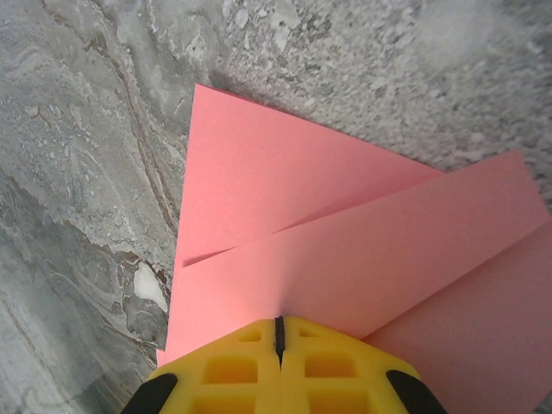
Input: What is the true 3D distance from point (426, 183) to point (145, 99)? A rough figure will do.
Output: ~90 mm.
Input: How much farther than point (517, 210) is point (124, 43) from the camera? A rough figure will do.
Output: ~53 mm.
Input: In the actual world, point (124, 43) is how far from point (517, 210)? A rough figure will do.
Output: ~118 mm.
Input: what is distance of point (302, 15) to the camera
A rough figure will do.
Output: ~72 mm.
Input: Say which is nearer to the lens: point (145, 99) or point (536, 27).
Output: Point (536, 27).
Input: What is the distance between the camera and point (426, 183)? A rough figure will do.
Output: ~63 mm.
